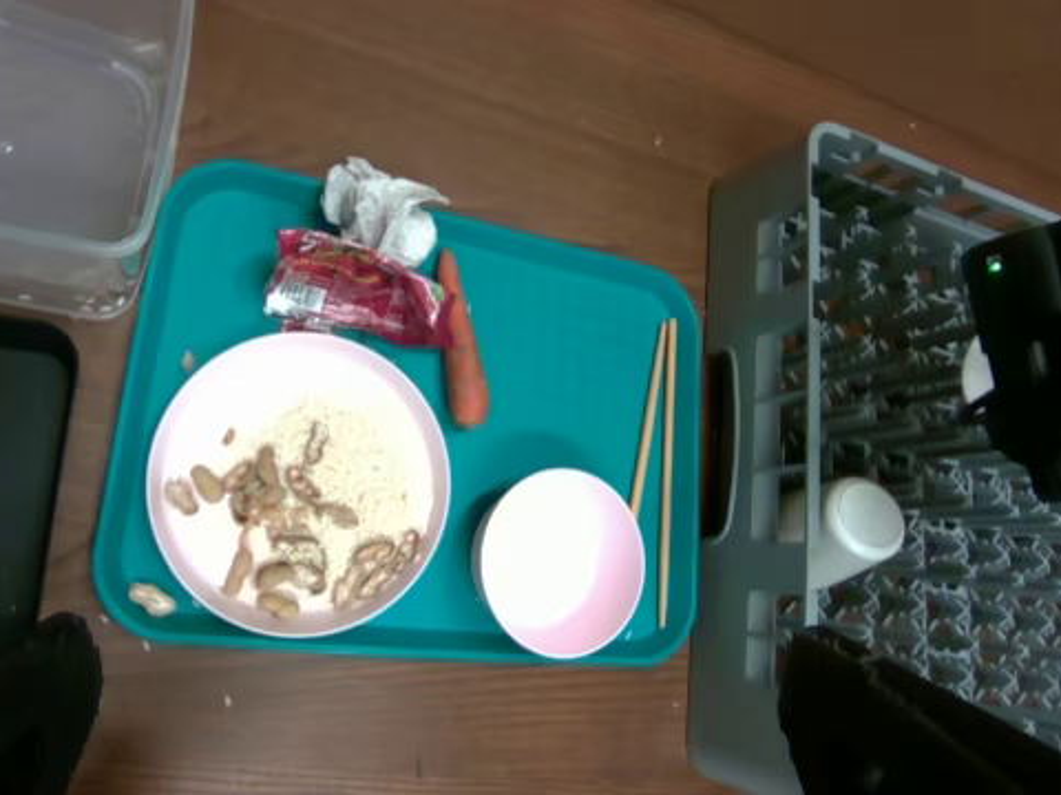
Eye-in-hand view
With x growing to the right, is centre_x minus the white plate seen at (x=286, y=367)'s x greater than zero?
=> yes
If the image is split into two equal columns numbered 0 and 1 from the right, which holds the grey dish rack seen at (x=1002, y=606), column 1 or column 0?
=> column 0
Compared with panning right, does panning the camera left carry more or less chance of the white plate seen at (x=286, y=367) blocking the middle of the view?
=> more
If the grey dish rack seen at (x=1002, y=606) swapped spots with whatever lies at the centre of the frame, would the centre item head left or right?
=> right
